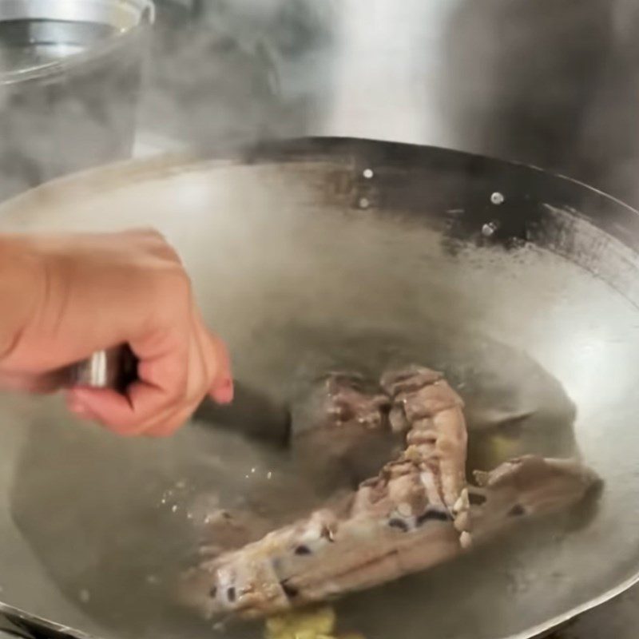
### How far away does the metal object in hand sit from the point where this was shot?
0.819 m.

